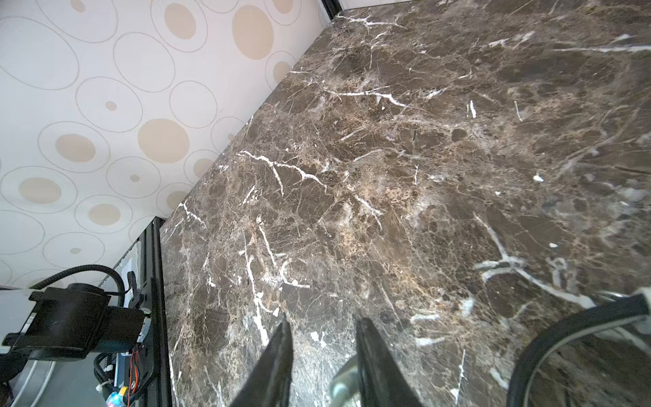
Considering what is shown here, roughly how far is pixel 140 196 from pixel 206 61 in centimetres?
36.0

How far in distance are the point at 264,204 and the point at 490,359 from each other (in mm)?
334

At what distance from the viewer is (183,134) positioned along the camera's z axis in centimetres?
58.2

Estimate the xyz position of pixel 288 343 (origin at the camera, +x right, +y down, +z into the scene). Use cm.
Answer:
(-1.4, 5.0, 8.4)

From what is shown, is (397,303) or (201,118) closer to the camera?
(397,303)

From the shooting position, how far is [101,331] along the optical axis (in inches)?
13.43

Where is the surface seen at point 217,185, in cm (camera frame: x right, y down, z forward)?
(-24.3, -3.1, 51.8)

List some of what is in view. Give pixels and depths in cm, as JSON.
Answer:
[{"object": "pale plug", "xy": [343, 384], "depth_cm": 20.6}]

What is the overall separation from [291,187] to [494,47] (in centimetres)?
32.2

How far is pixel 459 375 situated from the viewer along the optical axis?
0.17 m

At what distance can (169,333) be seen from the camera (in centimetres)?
37.4

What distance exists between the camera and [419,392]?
0.18 meters

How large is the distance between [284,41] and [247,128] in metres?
0.25

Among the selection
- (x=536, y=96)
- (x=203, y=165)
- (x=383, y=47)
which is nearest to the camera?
(x=536, y=96)

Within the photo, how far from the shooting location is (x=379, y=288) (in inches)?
8.96

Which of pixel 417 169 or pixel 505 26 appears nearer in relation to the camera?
pixel 417 169

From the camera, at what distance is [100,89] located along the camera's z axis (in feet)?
1.53

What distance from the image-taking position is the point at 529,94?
0.23 m
